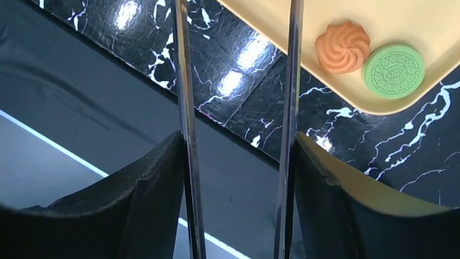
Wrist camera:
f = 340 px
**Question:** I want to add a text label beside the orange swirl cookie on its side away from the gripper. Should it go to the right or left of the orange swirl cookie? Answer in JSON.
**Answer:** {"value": "right"}

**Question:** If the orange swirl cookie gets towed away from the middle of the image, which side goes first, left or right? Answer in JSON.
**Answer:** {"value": "right"}

